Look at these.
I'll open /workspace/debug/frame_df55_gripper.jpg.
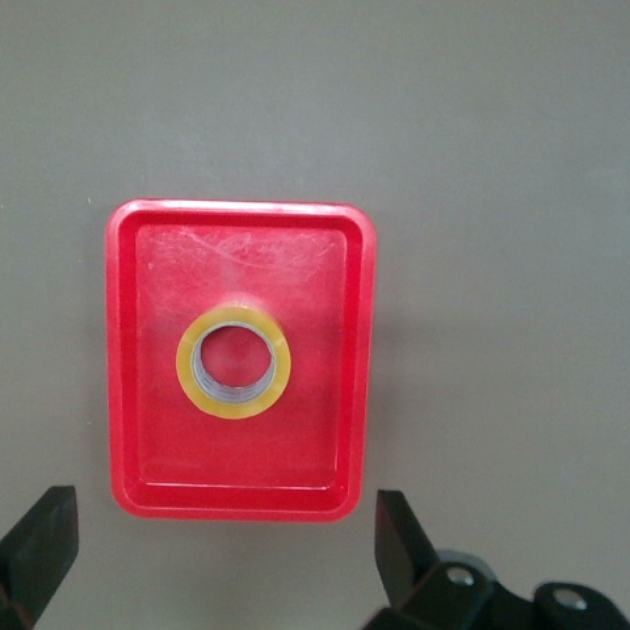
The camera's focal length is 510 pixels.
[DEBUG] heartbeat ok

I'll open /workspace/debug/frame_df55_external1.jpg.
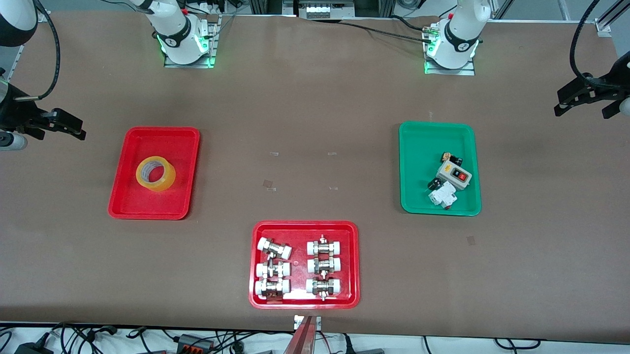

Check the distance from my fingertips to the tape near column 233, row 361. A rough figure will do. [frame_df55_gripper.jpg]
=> about 379 millimetres
